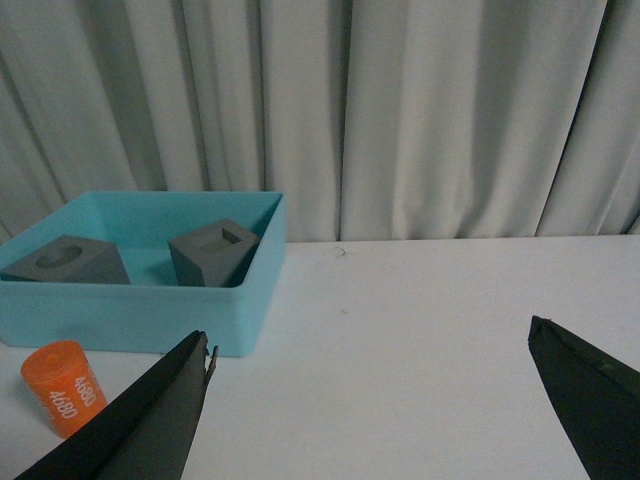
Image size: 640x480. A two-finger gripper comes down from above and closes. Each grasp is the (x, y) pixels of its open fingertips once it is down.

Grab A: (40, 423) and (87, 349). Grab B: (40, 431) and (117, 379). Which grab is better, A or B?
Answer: A

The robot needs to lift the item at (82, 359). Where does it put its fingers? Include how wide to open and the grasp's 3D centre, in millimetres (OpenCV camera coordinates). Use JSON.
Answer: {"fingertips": [[20, 406], [103, 362]], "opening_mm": 69, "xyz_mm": [-232, 125, 358]}

